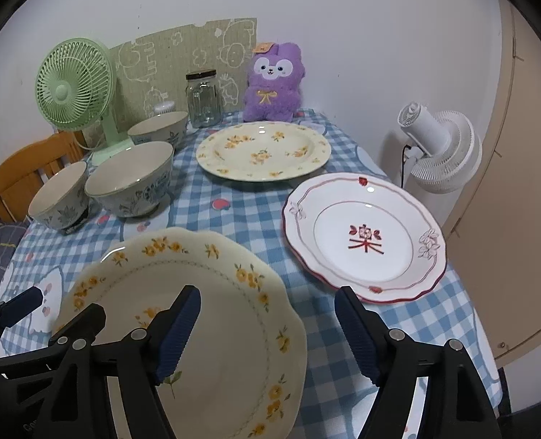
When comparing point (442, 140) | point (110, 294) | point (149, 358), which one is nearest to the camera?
point (149, 358)

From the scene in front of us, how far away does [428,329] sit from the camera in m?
0.145

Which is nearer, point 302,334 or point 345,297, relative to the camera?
point 345,297

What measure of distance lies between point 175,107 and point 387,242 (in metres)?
0.533

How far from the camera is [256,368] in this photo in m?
0.125

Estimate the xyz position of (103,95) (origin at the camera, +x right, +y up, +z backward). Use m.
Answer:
(-0.320, 0.247, -0.290)

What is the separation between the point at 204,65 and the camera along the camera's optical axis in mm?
453

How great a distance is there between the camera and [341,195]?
259mm

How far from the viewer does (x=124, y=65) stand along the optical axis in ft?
1.271

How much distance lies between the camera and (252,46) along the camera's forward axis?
1.440 feet

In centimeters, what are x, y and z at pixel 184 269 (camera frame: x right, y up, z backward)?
(-7.6, -4.4, -18.3)

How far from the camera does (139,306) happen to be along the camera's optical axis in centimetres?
15.9

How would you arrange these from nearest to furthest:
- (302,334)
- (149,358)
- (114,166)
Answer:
(149,358), (302,334), (114,166)

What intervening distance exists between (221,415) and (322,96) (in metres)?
0.690

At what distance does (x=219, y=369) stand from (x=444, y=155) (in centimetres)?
68.9

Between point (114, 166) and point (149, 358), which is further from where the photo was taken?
point (114, 166)

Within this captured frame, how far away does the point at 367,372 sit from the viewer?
0.064 m

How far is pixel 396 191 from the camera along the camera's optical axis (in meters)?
0.244

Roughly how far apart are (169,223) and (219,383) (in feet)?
0.610

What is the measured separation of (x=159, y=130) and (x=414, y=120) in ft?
1.917

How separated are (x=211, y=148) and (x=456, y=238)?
128.0 centimetres

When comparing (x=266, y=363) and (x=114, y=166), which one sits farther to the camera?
(x=114, y=166)

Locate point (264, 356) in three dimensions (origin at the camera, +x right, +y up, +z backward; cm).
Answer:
(-0.3, -9.2, -13.0)
